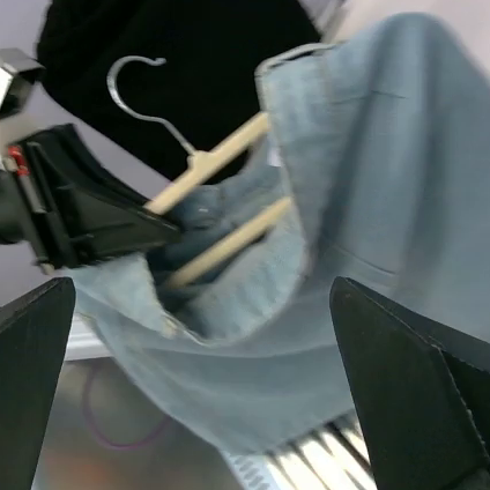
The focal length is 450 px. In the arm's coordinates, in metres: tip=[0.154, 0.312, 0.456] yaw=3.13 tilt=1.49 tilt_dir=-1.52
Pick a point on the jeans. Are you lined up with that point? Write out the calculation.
Jeans: pixel (387, 178)
Where the gripper would land if lowered vertically: (480, 449)
Gap right in the picture: about 0.037 m, after correcting for the viewing angle (in raw pixels, the point is left of the landing spot)
Gap up in the picture: about 0.134 m
Picture right, in the arm's axes = (cos(yaw), sin(yaw)) = (cos(3.13), sin(3.13)) = (-1.000, 0.012)
Picture up, in the arm's axes = (-sin(yaw), cos(yaw)) = (-0.012, -1.000)
Move = gap right * picture right + gap up * picture up = 0.037 * (-1.000, 0.012) + 0.134 * (-0.012, -1.000) = (-0.039, -0.134) m
Target = tip + move = (0.154, 0.312) + (-0.039, -0.134) = (0.115, 0.178) m
Distance to move = sqrt((-0.039)^2 + (-0.134)^2) = 0.140 m
Lined up (within 0.02 m)? 0.140 >= 0.02, so no
